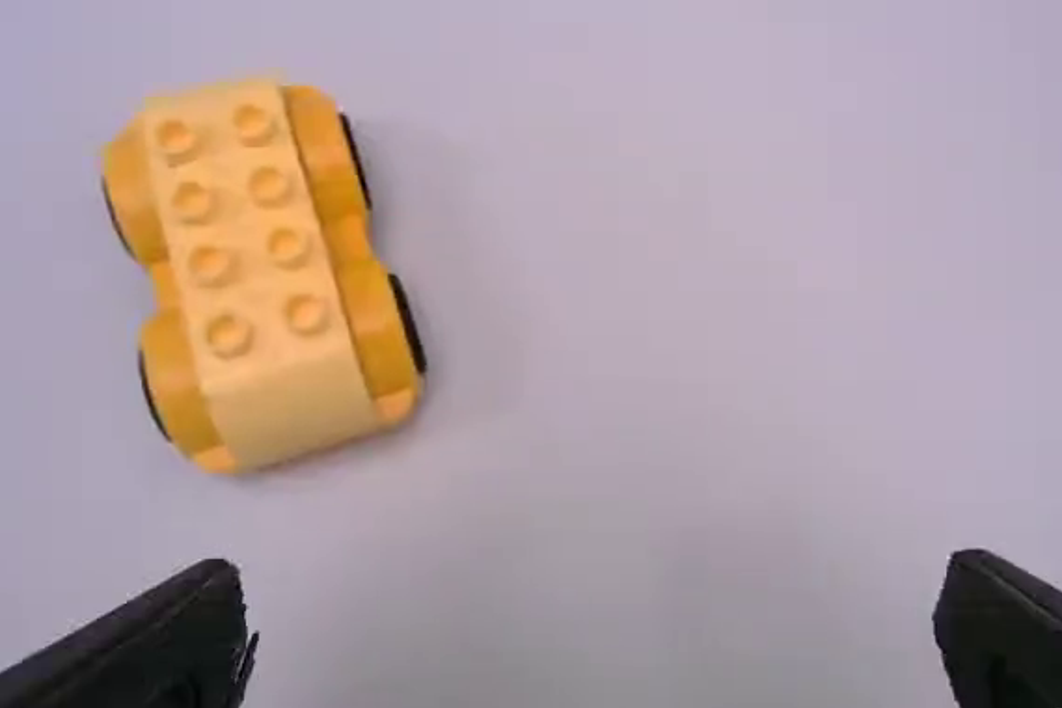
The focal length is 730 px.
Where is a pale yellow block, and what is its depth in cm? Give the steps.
Position in the image: (250, 269)
Endpoints: (195, 92), (306, 450)
Span in pixels = √((306 - 195)² + (450 - 92)²) = 375 px
Physical span ≈ 8.8 cm
Distance = focal length × physical span / span in pixels = 730 × 8.8 / 375 = 17.1 cm
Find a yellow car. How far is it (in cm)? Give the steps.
Position in the image: (280, 343)
Endpoints: (193, 89), (308, 449)
Span in pixels = √((308 - 193)² + (449 - 89)²) = 378 px
Physical span ≈ 8.9 cm
Distance = focal length × physical span / span in pixels = 730 × 8.9 / 378 = 17.2 cm
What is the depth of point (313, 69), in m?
0.220
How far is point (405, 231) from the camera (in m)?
0.210
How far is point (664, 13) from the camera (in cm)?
24.7
